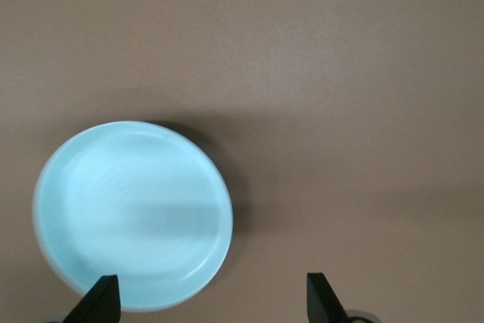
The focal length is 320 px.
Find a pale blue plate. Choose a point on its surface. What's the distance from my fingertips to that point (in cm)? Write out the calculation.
Where the fingertips would meet: at (213, 279), depth ~ 16.4 cm
Pale blue plate: at (133, 206), depth ~ 31.0 cm
Ahead = object depth - fingertip depth = 31.0 - 16.4 = 14.6 cm
Right of the fingertips ~ -8.6 cm
Down from the fingertips ~ -1.7 cm
Total distance = sqrt(ahead**2 + right**2 + down**2) = sqrt(14.6**2 + (-8.6)**2 + (-1.7)**2) = 17.0 cm
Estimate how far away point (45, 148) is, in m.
0.300
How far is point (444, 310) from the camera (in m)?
0.325
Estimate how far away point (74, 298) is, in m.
0.335
